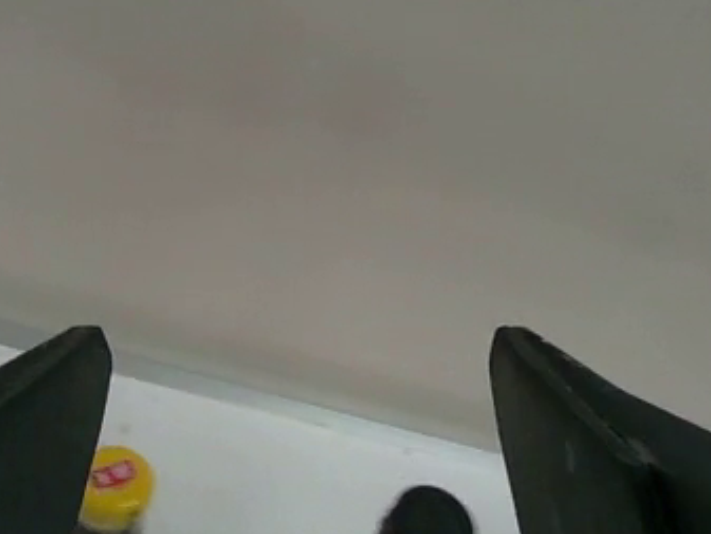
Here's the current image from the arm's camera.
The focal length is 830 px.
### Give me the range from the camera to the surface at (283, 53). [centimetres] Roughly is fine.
around 48 centimetres

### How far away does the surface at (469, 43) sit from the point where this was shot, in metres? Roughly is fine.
around 0.47 metres

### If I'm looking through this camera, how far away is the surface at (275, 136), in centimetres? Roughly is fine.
around 51 centimetres

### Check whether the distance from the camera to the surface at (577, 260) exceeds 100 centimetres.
no

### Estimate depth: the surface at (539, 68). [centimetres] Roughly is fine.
around 47 centimetres

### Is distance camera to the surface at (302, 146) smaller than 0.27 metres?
no

